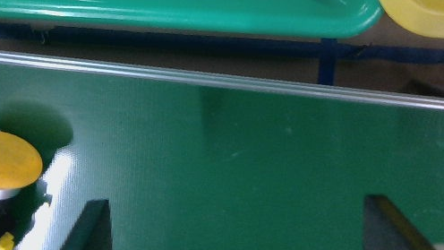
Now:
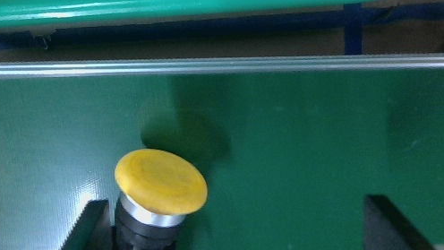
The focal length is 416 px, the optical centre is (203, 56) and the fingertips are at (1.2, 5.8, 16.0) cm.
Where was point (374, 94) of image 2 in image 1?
[347, 121]
